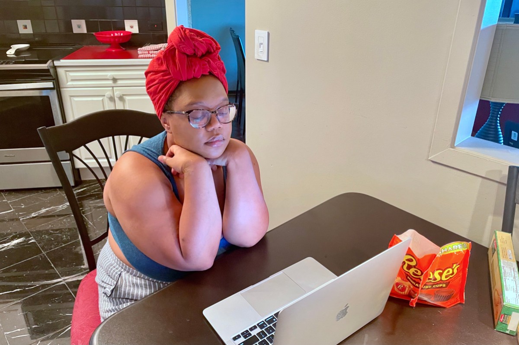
Am I right that the light switch plate @ x=261, y=45 is wider than 0.028 metres? Write 1 for yes and 0 for no.
1
I'd like to know the width of the red head wrap. Roughly is fine.
Approx. 0.2 metres.
What does the woman seated at table measure across? Roughly is fine.
Approx. 0.4 metres.
